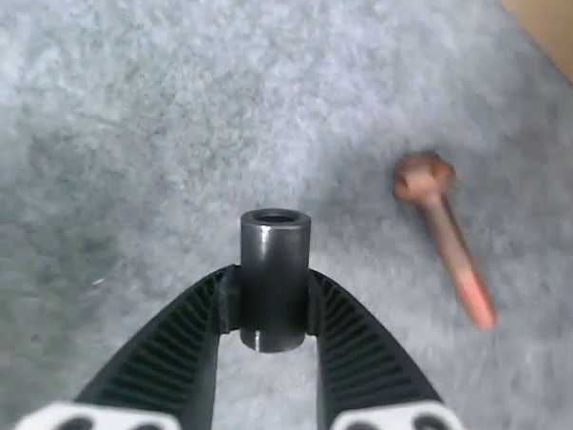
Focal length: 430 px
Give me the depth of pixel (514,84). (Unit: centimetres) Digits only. 13.6
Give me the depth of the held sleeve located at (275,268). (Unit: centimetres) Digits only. 11.8
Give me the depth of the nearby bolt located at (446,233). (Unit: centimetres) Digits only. 14.5
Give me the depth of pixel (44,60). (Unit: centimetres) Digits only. 13.0
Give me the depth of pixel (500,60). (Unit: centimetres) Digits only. 13.4
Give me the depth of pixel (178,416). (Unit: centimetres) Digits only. 8.0
